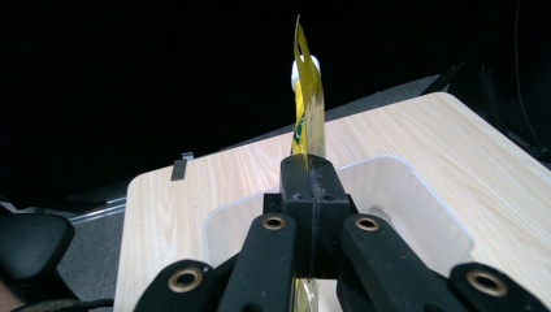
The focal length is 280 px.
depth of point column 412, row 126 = 48.3cm
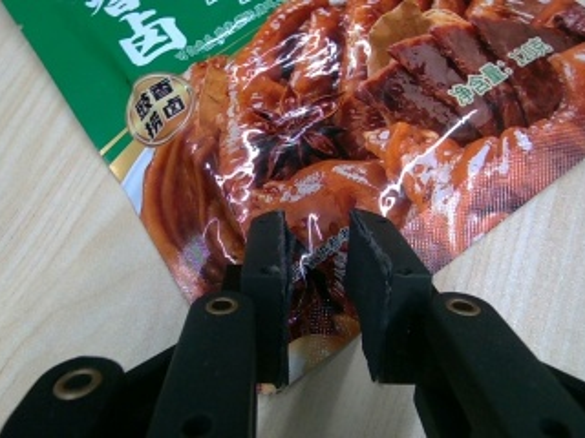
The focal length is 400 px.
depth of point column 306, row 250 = 9.4cm
